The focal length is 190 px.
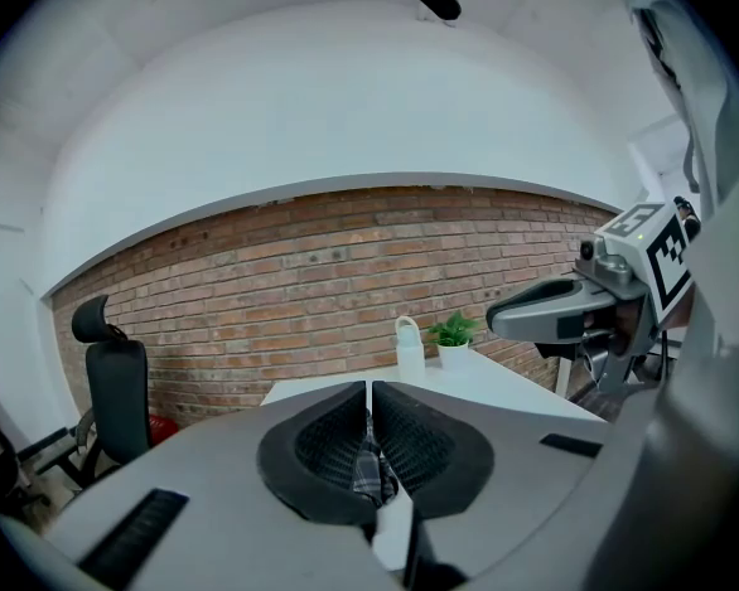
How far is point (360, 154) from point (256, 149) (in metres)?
0.368

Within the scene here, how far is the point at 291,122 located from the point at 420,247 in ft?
2.234

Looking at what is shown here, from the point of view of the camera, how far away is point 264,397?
70.7 cm

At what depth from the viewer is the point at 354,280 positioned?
2.341 ft

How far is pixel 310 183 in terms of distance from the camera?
558 mm

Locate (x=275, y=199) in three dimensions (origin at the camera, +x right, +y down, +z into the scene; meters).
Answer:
(-0.350, -0.357, 0.622)

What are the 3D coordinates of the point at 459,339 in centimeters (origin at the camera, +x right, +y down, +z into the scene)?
(31.0, 15.3, 61.5)

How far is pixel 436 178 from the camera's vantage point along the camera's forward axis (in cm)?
62.4

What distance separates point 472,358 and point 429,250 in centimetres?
46.2

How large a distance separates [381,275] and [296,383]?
53.6 cm

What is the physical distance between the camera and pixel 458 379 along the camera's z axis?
0.559 metres

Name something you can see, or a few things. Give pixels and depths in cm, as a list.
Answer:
- bottle [407,345]: 57.2 cm

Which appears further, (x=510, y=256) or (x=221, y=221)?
(x=510, y=256)

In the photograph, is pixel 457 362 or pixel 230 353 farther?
pixel 230 353

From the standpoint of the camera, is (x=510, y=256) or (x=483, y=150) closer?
(x=483, y=150)

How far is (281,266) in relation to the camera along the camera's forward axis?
2.241ft

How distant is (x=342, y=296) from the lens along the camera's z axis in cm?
71.1

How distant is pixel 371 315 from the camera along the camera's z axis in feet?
2.382
